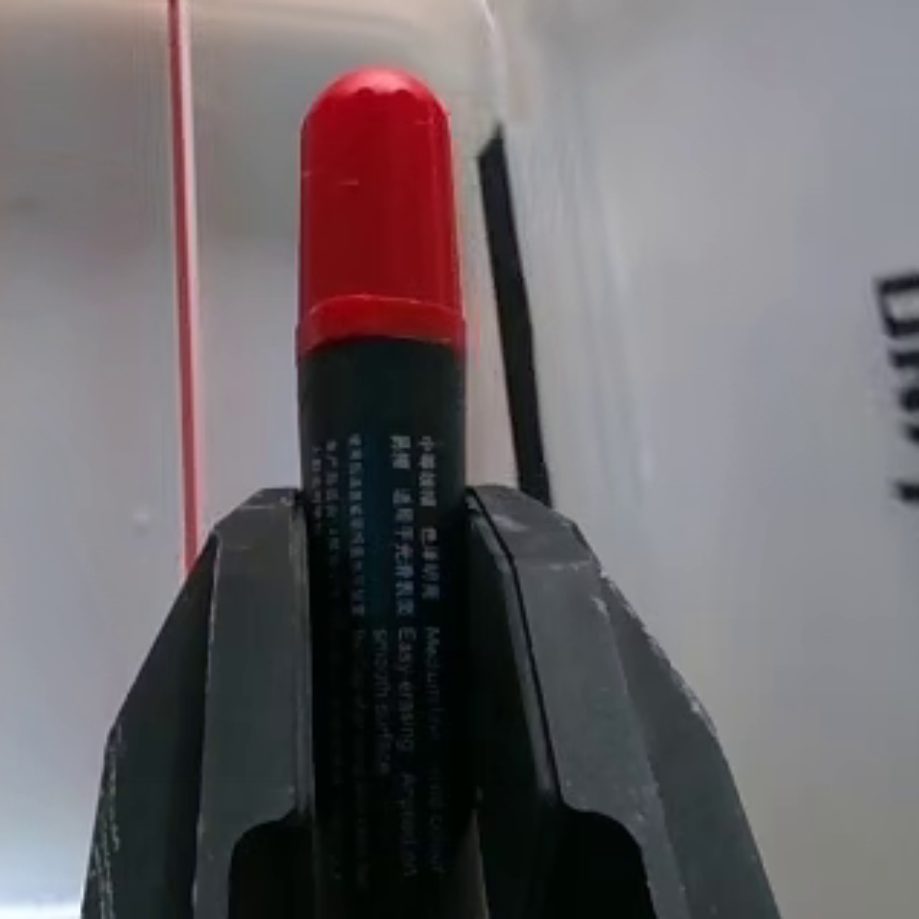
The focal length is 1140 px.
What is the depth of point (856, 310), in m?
0.121
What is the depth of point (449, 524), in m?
0.111
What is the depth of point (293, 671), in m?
0.091
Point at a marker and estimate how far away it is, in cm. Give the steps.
Position in the image: (380, 247)
Edge pixels: (308, 530), (461, 529)
Size in pixels = sqrt((461 - 308)**2 + (530 - 529)**2) = 153 px
Physical size ~ 1.5 cm
Distance from the camera = focal length * physical size / size in pixels = 1140 * 1.5 / 153 = 11.2 cm
